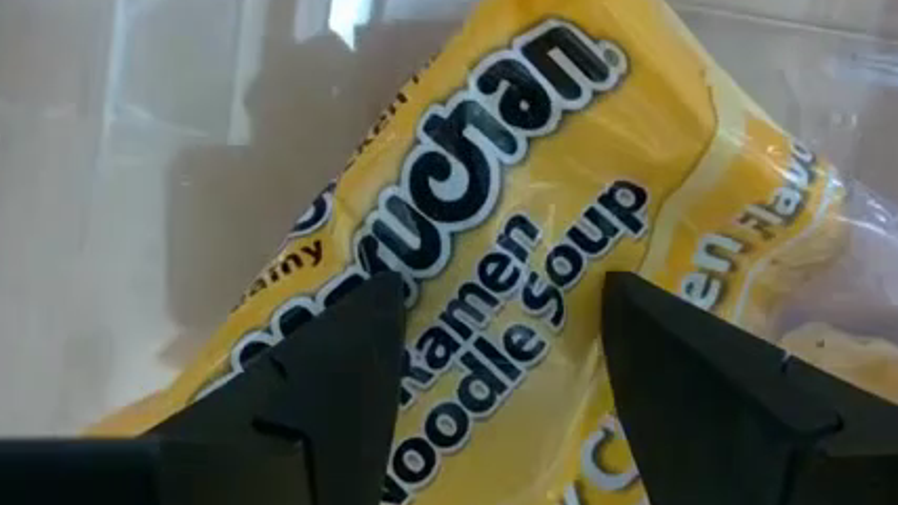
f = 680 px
I need to move sideways to line up with the yellow-orange Maruchan packet, and the move is 0.009 m to the right.
To be aimed dead at the yellow-orange Maruchan packet, I should move in my camera view up.
